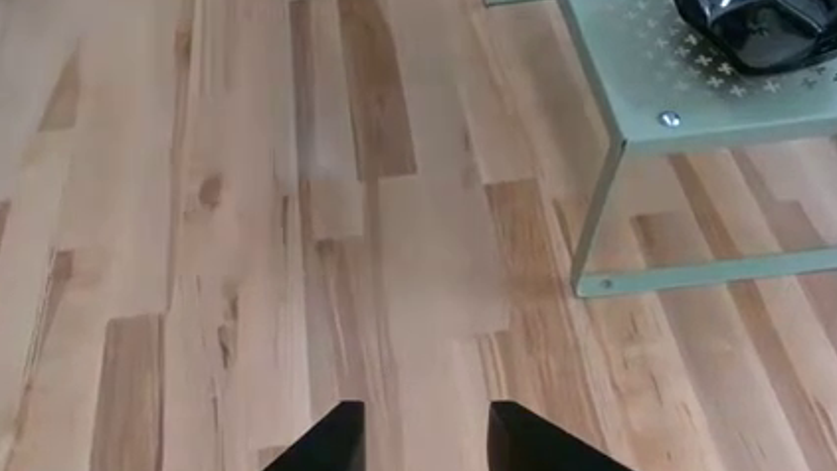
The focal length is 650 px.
<question>How far to the side of the end effector does the rounder plate at (x=784, y=6) lie?</question>
<answer>Right by 17.4 cm.</answer>
<question>Would moving the gripper 46 cm in its pointing direction leave it still before the rounder plate at (x=784, y=6)?</question>
<answer>No.</answer>
<question>As the gripper's camera sees it, which way, up or down, to aim at the rounder plate at (x=784, y=6)?</question>
<answer>Up.</answer>
